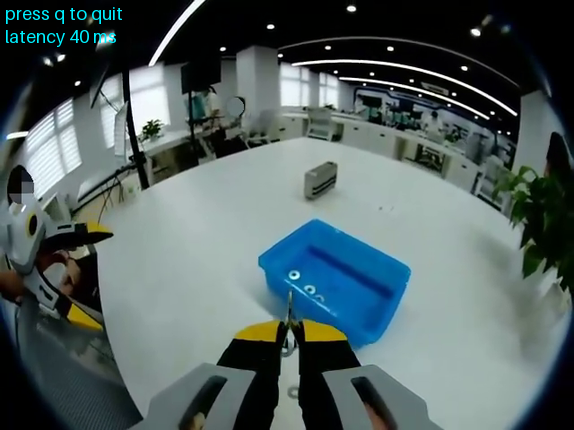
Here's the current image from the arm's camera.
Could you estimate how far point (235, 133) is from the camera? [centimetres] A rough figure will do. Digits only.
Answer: 210
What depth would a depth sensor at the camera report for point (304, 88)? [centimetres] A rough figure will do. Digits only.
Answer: 470
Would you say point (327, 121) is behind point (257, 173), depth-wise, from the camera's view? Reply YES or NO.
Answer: YES.
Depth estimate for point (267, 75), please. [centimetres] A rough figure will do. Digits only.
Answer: 312
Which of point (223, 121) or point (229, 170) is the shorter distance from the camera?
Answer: point (229, 170)
